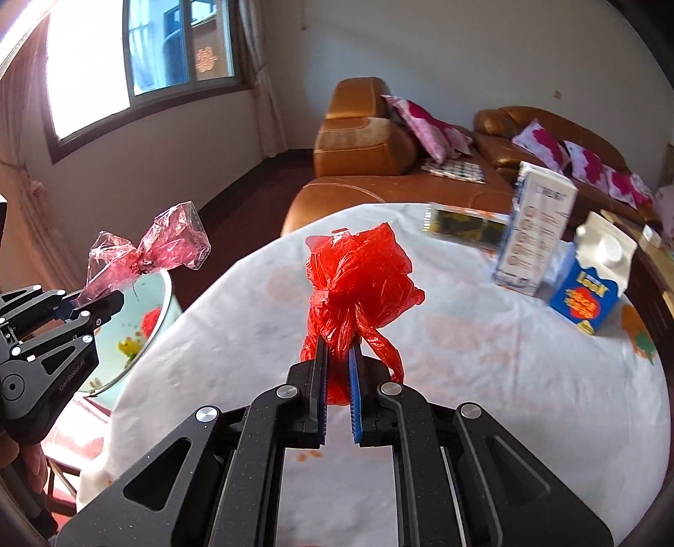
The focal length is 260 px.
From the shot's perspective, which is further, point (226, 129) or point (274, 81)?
point (274, 81)

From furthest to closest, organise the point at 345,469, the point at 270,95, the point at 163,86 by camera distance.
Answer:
1. the point at 270,95
2. the point at 163,86
3. the point at 345,469

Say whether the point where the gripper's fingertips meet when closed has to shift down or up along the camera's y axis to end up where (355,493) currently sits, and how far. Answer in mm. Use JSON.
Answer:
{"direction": "down", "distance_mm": 100}

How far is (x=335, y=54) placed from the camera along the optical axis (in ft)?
5.87

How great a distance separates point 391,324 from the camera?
22.0 cm

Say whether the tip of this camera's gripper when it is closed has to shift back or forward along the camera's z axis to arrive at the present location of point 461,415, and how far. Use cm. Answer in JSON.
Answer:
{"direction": "back", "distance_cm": 6.7}

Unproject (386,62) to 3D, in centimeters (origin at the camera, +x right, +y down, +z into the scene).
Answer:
(48.7, -198.7, 177.5)

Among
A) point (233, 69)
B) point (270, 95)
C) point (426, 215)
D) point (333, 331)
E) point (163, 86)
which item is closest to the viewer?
point (333, 331)

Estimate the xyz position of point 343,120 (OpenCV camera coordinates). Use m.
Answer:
(0.048, -0.755, 1.102)

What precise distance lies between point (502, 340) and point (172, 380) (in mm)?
286

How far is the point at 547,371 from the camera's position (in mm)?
161

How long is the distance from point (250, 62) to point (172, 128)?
1.15 meters

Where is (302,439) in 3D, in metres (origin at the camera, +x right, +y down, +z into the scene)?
(-0.009, 0.048, 0.065)

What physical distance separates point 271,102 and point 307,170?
0.79 metres

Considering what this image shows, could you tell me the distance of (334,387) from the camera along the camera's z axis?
107mm

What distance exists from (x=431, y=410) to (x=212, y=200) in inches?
79.69

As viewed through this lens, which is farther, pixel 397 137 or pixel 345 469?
pixel 397 137

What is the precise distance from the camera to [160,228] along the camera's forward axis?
14.6 cm

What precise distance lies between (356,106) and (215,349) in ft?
4.38

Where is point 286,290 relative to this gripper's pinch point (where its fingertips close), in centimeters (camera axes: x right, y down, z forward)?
(-4.7, -2.3, 12.1)

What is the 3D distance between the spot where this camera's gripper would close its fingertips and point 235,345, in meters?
0.11

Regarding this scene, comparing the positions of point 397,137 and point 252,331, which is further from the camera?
point 397,137

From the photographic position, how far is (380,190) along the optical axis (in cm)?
94.0

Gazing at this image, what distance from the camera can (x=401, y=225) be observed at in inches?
12.65

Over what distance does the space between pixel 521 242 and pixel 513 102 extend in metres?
2.71

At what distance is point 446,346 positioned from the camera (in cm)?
19.8

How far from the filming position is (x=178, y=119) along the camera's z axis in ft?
3.98
